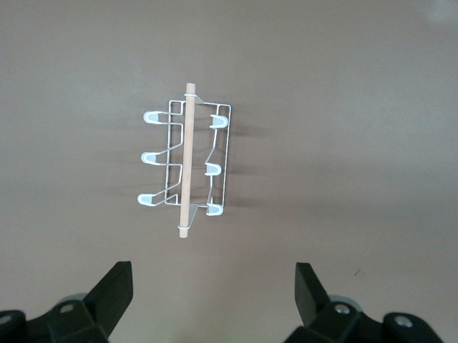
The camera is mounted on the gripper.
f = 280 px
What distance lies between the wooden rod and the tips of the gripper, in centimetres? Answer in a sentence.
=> The Euclidean distance from the gripper fingertips to the wooden rod is 34 cm.
